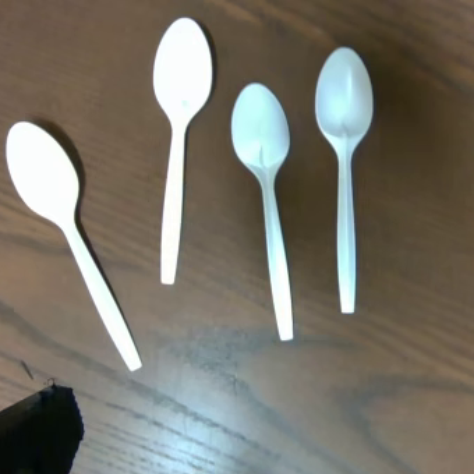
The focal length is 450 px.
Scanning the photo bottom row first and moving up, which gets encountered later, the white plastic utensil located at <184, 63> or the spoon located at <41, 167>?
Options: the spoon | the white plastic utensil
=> the white plastic utensil
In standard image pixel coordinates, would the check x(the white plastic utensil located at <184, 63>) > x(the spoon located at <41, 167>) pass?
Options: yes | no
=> yes
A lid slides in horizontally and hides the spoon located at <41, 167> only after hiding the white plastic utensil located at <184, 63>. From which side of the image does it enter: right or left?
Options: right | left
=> right
